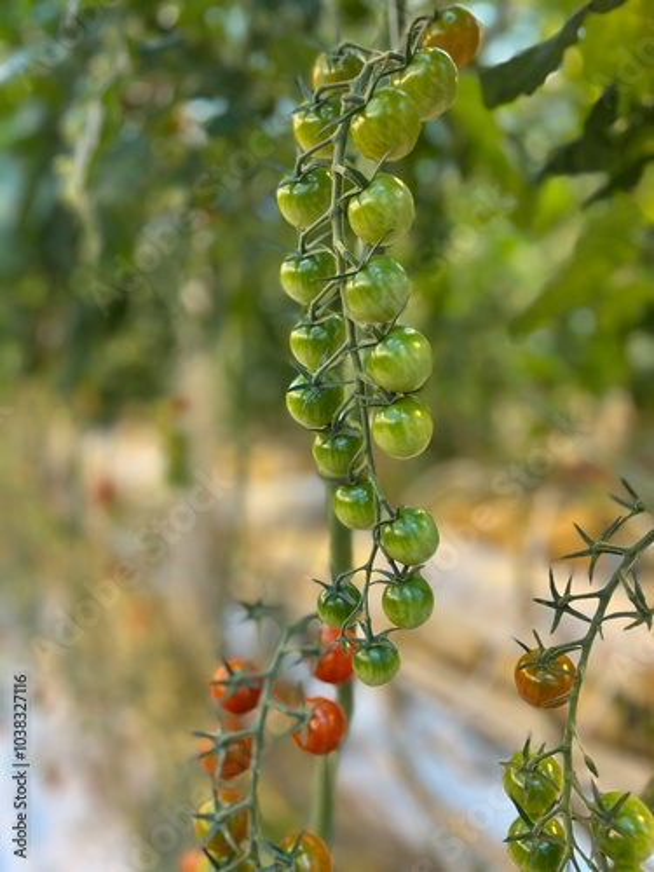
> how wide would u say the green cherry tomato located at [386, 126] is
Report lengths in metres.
0.028 m.
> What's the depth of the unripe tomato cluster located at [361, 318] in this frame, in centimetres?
51.6 cm.
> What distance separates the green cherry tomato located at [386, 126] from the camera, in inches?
20.7 in.
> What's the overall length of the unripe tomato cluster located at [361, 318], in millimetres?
249 mm.
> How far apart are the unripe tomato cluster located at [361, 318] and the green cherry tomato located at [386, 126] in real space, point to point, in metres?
0.076 m.
